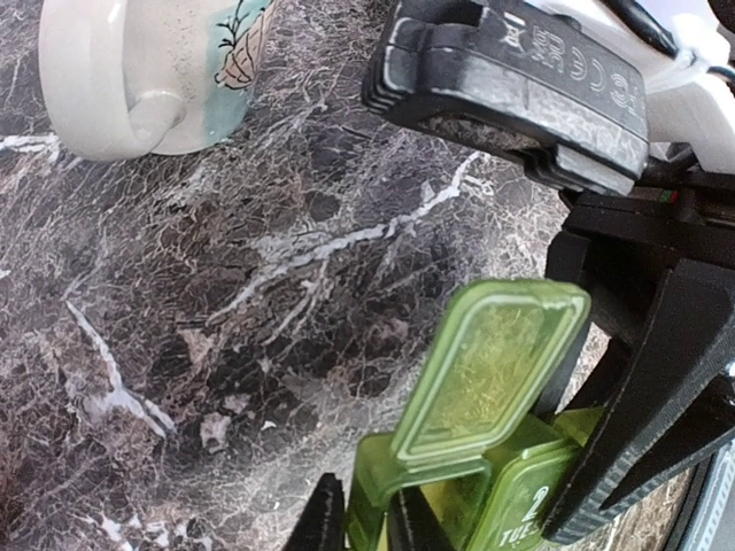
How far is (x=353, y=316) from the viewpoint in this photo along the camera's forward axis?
0.577 ft

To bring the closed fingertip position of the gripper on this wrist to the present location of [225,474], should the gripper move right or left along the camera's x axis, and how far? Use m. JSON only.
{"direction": "left", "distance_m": 0.056}

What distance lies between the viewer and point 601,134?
2.16 inches

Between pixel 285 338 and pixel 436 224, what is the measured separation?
0.098 metres

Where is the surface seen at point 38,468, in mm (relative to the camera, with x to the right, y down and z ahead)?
(-134, 81, 114)

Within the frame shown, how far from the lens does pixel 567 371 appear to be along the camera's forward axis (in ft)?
0.342

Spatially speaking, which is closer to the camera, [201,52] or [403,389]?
[201,52]

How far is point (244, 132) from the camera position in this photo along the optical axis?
0.181 metres

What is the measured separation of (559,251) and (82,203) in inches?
7.61

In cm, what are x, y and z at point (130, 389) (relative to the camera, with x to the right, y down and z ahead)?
(-9.2, 4.6, 13.7)

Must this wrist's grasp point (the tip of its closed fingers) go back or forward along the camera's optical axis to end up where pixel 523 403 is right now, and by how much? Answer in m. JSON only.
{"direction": "back", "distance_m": 0.021}

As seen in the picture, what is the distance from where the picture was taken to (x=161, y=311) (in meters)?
0.150

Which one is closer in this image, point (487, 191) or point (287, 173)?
point (287, 173)

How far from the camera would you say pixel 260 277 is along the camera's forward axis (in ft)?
0.547

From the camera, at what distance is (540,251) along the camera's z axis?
0.223 metres

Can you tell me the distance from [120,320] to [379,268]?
0.391ft

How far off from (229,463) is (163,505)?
1.37 inches

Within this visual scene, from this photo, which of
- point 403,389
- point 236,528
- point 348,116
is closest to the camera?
point 236,528

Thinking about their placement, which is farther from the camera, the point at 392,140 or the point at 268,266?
the point at 392,140

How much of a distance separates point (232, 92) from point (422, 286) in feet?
0.406

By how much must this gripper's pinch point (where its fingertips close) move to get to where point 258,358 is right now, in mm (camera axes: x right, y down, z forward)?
(-43, -20, 66)

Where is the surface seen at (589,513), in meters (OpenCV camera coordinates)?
(0.060, 0.061, 0.077)

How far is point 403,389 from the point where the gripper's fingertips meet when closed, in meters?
0.084

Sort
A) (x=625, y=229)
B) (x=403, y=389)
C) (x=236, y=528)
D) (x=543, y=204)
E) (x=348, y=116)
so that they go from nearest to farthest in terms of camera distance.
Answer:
1. (x=625, y=229)
2. (x=236, y=528)
3. (x=403, y=389)
4. (x=348, y=116)
5. (x=543, y=204)

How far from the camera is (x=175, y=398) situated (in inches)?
5.62

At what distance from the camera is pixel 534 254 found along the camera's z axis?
0.221m

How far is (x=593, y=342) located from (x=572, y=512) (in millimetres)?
176
